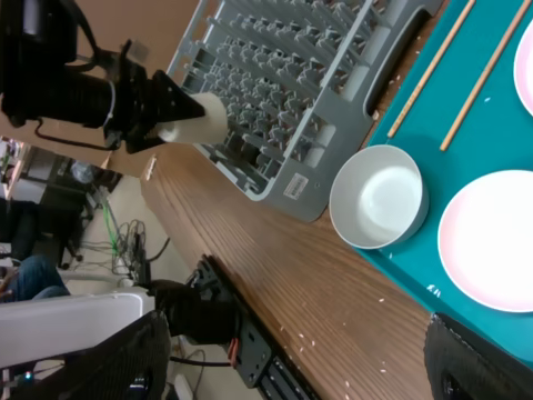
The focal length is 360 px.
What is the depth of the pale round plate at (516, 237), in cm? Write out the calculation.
Physical size ≈ 12.0 cm
Edge pixels: (518, 170), (518, 311)
Size in pixels = 311 − 170 = 141 px
Depth = focal length × physical size ÷ size in pixels = 360 × 12.0 ÷ 141 = 30.6 cm
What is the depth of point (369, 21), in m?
0.426
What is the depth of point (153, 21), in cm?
79.9
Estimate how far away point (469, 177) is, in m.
0.385
